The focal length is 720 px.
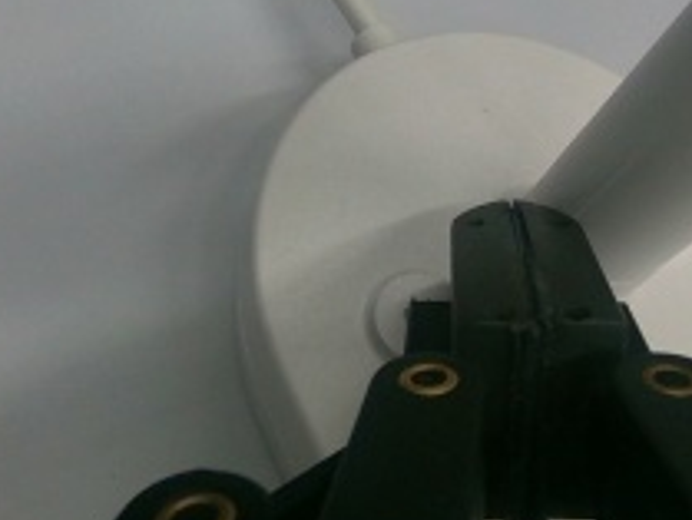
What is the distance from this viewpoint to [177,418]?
127mm

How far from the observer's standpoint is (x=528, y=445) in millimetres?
75

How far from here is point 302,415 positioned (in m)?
0.100

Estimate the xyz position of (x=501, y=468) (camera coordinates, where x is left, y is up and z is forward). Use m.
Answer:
(-0.017, -0.022, 0.076)

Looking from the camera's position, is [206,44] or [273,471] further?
[206,44]

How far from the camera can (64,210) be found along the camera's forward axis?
5.43 inches

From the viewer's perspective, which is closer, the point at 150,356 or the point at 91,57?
the point at 150,356

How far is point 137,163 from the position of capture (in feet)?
0.474

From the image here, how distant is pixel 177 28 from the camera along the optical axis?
0.160m

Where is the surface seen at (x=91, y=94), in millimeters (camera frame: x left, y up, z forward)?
(50, 33, 149)

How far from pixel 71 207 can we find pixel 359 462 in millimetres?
96

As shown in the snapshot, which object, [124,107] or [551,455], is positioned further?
[124,107]

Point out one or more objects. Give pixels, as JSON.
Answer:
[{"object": "round button", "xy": [402, 306]}]

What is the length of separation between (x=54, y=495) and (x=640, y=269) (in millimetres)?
94

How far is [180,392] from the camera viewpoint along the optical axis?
129 millimetres

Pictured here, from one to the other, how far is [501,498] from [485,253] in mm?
28

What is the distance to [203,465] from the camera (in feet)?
0.410
